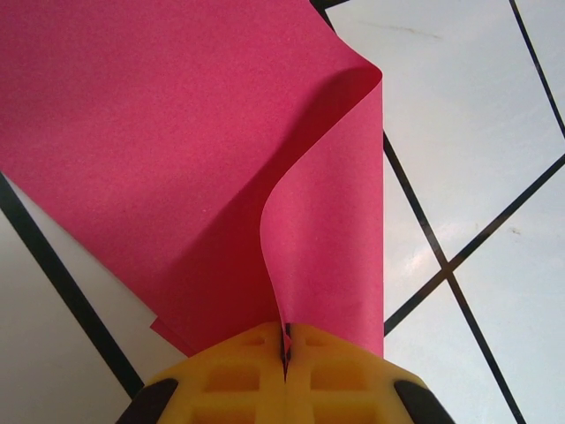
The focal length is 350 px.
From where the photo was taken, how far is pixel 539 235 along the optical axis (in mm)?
149

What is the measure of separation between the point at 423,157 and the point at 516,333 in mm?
82

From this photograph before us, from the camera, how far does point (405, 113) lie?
0.122m

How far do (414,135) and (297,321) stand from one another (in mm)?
76

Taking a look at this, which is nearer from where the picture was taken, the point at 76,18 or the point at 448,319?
the point at 76,18

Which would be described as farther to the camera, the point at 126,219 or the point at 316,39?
the point at 316,39

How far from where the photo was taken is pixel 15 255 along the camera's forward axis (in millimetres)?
74

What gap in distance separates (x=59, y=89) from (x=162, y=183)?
0.101 feet

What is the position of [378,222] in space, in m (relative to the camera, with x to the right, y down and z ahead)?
(0.030, 0.003, 0.109)

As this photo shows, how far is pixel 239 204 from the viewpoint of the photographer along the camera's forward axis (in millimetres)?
92

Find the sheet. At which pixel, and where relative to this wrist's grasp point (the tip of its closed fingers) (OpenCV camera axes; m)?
(177,159), offset (-0.027, -0.048, -0.006)

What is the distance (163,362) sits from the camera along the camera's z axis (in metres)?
0.085

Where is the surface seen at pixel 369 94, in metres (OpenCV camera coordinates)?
(0.029, -0.038, 0.112)

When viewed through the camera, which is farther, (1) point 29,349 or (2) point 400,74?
(2) point 400,74

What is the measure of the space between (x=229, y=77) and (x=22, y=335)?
0.257ft

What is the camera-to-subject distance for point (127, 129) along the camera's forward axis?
3.28 inches

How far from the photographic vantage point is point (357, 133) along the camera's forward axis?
0.107 m

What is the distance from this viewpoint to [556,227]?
0.154 meters
